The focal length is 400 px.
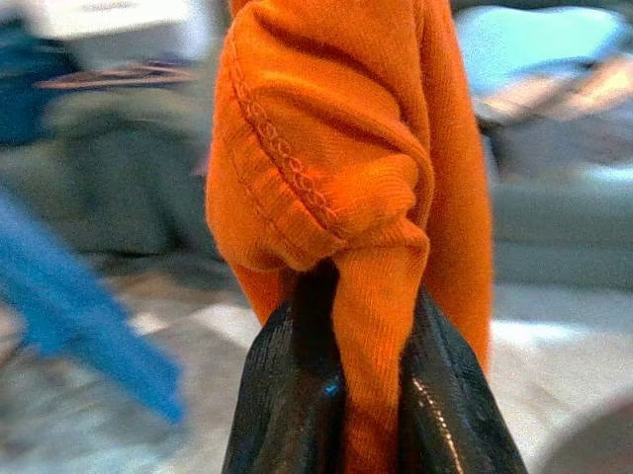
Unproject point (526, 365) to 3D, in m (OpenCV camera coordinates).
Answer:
(0.472, 0.297, 0.901)

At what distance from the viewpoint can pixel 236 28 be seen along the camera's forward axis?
0.070 m

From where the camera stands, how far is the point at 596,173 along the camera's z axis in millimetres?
859

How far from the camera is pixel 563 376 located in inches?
34.89

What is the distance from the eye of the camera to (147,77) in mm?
915

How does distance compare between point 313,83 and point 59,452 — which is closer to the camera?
point 313,83

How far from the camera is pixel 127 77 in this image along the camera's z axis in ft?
3.042

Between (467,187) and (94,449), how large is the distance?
102.8 centimetres

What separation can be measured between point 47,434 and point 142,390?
29.0 cm

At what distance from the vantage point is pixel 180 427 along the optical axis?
0.873 meters

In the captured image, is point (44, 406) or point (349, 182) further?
point (44, 406)

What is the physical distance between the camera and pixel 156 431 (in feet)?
2.853

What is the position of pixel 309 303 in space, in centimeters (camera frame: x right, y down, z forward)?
(-0.2, 1.2, 6.8)

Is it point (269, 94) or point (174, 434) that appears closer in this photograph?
point (269, 94)

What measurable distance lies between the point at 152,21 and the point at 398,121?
3.604 ft

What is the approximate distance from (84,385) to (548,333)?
3.710 ft

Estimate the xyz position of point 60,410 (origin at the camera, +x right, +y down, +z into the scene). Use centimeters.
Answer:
(-59.3, 40.1, 90.6)

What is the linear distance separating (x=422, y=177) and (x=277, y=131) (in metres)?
0.027

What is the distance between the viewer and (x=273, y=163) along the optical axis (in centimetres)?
6.5

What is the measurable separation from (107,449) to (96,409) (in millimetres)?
102

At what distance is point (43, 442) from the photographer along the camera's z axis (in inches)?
33.84
